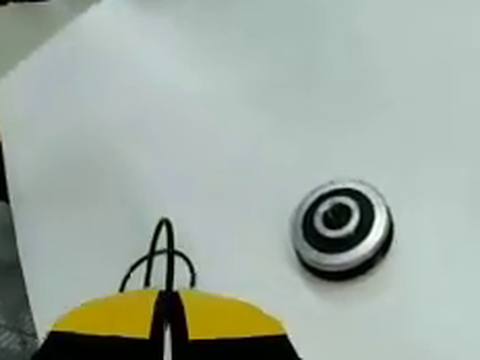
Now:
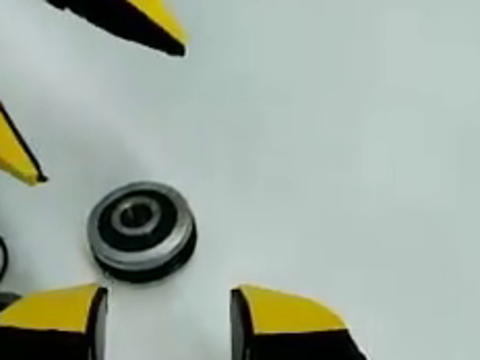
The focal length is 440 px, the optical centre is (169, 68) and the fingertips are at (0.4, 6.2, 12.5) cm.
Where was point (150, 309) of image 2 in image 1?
[356, 303]
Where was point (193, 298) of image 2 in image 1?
[398, 288]
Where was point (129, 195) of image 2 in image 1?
[327, 196]
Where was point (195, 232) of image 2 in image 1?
[392, 226]
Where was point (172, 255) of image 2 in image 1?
[374, 251]
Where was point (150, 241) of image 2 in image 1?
[352, 240]
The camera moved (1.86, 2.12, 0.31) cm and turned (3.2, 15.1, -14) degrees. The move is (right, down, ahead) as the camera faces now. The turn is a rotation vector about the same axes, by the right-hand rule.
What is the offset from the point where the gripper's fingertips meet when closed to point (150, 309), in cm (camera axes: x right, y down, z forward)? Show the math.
Match in image 1: (356, 303)
Lens distortion: too large to triangulate
Depth ≈ 14.7 cm
Right of the camera ≈ -0.7 cm
Down from the camera ≈ 9.0 cm
From the fingertips = (right, down, depth) - fingertips = (-0.7, 9.0, 14.7) - (0.4, 6.2, 12.5) = (-1.1, 2.8, 2.2) cm
Between the fingers? no
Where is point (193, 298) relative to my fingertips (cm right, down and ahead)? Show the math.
Match in image 1: (398, 288)
Lens distortion: too large to triangulate
Depth ≈ 14.9 cm
Right of the camera ≈ 0.9 cm
Down from the camera ≈ 8.7 cm
From the fingertips = (right, down, depth) - fingertips = (0.9, 8.7, 14.9) - (0.4, 6.2, 12.5) = (0.5, 2.5, 2.4) cm
Between the fingers? no
